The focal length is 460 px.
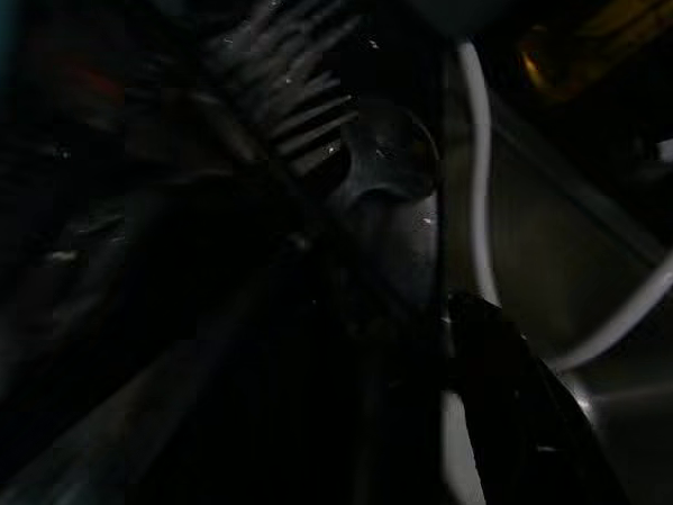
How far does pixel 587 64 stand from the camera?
0.325 m

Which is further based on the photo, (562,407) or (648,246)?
(648,246)

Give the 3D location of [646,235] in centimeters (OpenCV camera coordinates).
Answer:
(27.9, -1.5, 40.6)

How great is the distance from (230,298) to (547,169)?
0.341 metres

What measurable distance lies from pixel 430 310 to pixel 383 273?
13 mm

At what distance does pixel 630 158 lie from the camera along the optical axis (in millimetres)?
392

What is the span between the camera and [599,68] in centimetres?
32.3

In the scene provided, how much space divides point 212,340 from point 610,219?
0.413 m

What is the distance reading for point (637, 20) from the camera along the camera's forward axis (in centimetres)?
29.4

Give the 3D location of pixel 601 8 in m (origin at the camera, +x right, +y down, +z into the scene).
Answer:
(0.175, -0.161, 0.297)

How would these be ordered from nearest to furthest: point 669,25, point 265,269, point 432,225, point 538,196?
point 265,269 → point 432,225 → point 669,25 → point 538,196

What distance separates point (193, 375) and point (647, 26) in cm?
36.0

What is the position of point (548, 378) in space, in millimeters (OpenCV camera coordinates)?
(43, 25, 92)

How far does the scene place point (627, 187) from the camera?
1.304 ft

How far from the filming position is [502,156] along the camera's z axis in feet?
1.144

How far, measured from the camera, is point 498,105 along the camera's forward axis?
0.331 meters

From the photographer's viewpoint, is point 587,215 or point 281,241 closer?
point 281,241

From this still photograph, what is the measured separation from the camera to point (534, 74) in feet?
1.115

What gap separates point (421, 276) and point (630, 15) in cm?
29.3

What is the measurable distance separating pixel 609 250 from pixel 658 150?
0.093 m

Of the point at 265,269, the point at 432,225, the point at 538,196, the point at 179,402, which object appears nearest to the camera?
the point at 179,402

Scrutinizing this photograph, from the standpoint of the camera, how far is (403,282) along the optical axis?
0.334 feet

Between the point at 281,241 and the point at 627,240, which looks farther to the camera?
the point at 627,240
